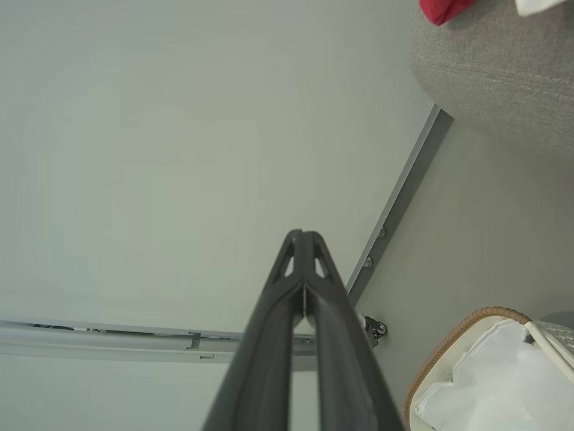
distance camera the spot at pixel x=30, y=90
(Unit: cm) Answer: About 49.7cm
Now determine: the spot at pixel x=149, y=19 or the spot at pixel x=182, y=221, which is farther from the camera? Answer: The spot at pixel x=182, y=221
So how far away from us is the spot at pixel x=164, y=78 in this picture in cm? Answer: About 52.8cm
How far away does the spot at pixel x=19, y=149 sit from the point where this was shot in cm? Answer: About 54.2cm
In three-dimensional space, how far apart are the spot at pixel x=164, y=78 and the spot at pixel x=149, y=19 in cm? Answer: About 9.3cm
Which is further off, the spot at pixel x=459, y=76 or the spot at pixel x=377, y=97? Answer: The spot at pixel x=377, y=97
